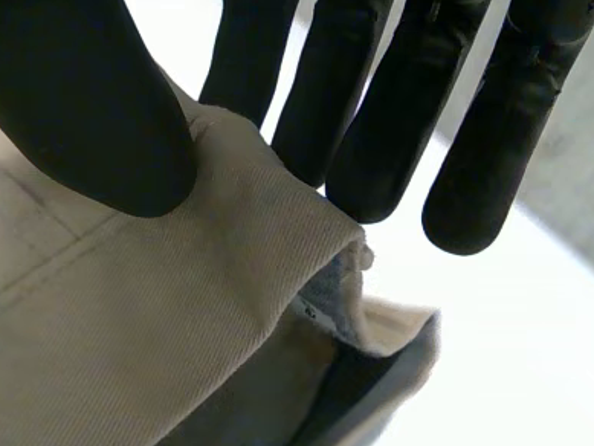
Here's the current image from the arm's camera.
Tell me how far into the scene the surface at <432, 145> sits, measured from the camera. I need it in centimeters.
67.0
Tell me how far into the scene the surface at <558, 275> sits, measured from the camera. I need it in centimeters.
60.9
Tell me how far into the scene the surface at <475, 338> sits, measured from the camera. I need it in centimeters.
49.9
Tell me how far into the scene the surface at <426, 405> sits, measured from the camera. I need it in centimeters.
43.3
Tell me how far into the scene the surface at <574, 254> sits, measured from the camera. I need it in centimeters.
65.1
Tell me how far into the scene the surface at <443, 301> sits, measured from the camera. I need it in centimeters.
51.0
